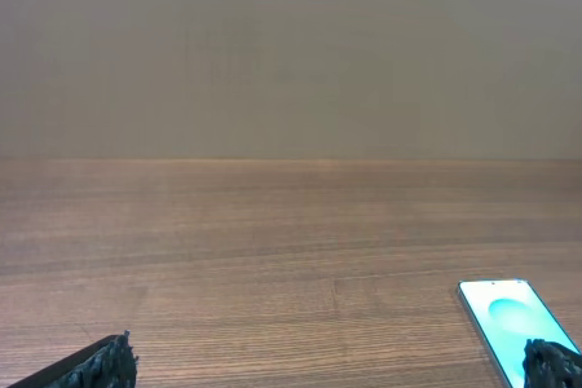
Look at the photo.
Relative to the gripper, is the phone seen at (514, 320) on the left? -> no
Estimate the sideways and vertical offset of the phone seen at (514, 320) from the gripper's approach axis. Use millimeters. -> right by 149 millimeters / down by 165 millimeters
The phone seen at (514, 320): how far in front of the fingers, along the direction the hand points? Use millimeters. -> 206 millimeters
